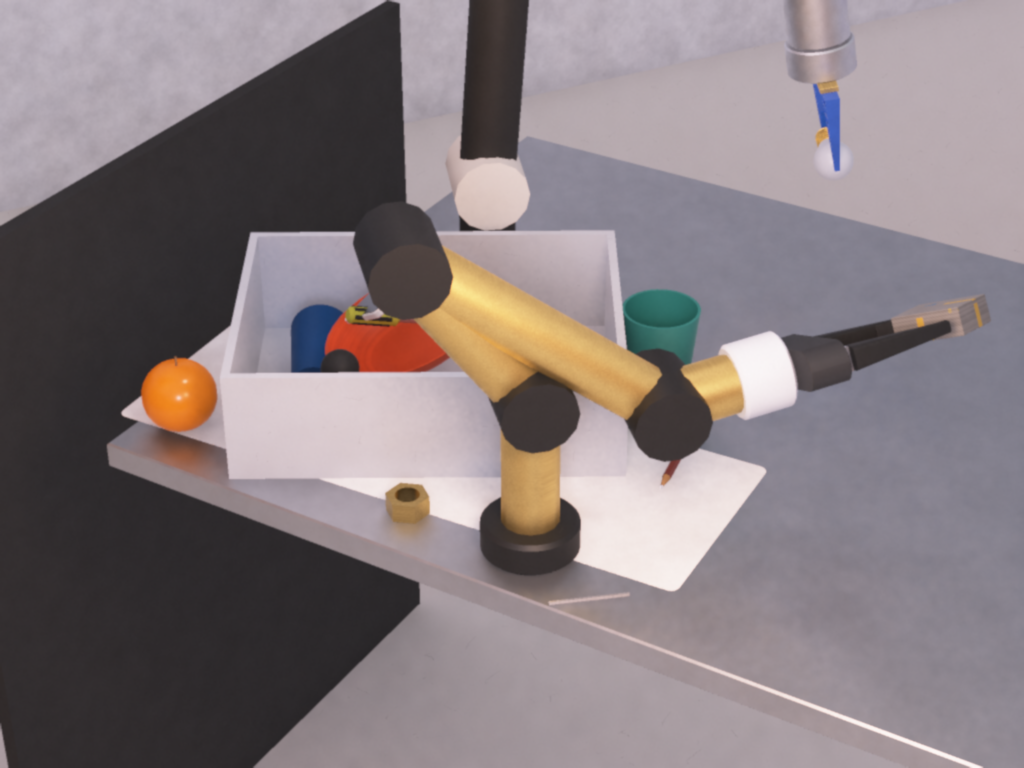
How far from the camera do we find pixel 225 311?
8.553ft

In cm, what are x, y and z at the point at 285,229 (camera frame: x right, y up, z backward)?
(-29.5, 20.1, -267.3)

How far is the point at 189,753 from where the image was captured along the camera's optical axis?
2.827m

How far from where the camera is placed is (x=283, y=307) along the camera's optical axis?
229.9 centimetres

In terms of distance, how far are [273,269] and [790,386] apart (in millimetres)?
664

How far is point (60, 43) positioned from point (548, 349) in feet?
9.184

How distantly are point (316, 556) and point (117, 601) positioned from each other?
454 millimetres

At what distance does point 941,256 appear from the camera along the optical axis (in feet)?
8.054

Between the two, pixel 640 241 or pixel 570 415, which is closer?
pixel 570 415

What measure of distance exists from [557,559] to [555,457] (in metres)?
0.102

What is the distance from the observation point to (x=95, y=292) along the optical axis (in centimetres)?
236.9

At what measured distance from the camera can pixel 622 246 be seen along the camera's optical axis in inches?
97.57

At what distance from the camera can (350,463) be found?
6.756 ft

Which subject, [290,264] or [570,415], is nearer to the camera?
[570,415]

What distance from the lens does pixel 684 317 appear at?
216.1 centimetres

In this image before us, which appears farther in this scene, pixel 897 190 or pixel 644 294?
pixel 897 190

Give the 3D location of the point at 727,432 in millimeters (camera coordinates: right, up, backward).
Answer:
(224, -50, -2137)
